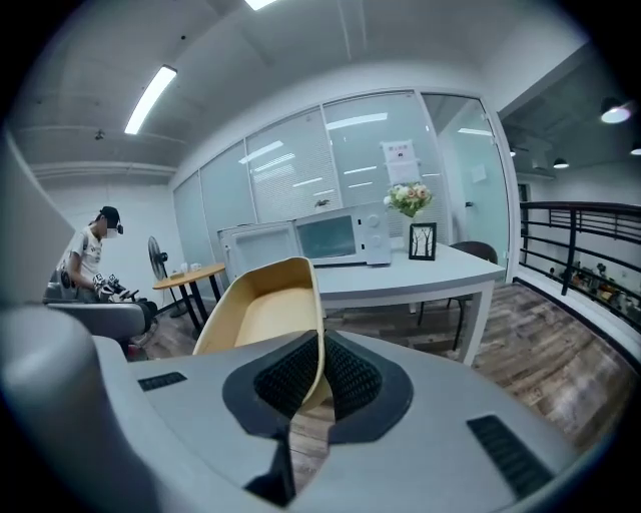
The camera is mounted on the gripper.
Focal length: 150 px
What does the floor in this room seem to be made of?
Wood or wood-look planks
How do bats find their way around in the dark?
Most bats use echolocation, making high-pitched sounds and listening for the echoes.
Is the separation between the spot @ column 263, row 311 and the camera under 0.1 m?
No
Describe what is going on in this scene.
A gripper is holding a tan, open tray-like container in a bright room with frosted glass panels along one wall. A white table nearby holds a microwave with its door open, some flowers and a small black frame. On the left, a person in a dark cap is near a round wooden table and a fan.
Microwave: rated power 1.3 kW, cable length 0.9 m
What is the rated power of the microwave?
1.3 kW
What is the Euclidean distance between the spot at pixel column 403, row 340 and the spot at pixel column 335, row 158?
1.81 m
